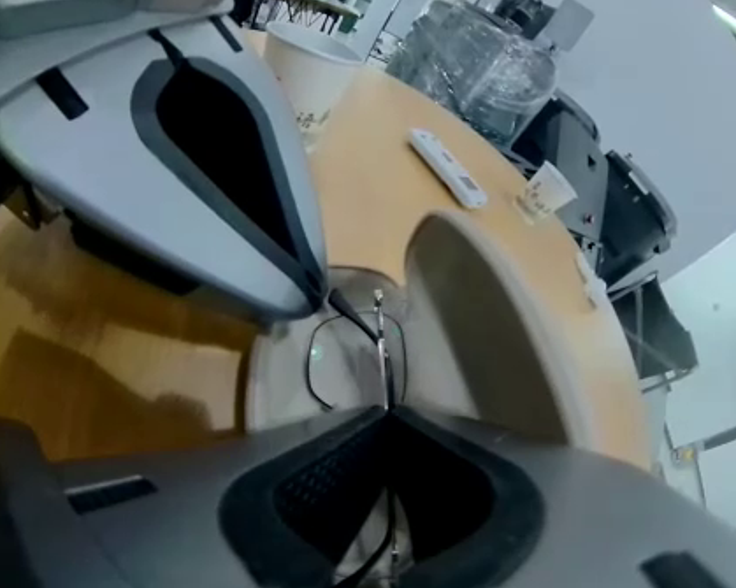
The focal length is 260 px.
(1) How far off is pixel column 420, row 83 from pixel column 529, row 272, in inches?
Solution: About 44.8 in
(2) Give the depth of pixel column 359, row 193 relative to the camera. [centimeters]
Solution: About 22.0 cm
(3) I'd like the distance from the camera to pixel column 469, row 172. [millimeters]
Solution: About 369 mm
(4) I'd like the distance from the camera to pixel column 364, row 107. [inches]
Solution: About 12.7 in
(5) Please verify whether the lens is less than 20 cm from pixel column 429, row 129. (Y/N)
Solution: N
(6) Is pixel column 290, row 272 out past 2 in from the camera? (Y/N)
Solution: Y
